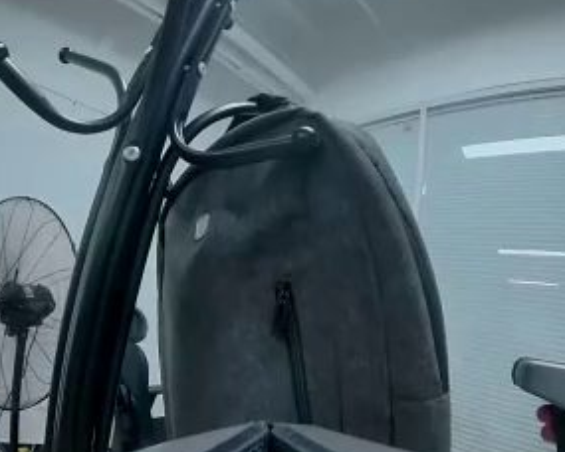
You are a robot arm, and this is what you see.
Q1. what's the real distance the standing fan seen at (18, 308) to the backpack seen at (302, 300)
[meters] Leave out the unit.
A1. 1.152

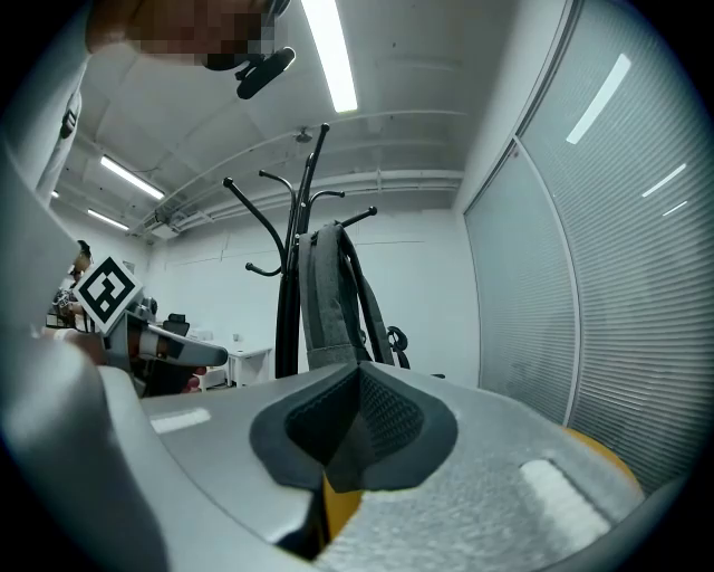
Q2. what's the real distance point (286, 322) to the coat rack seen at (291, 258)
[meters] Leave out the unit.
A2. 0.143

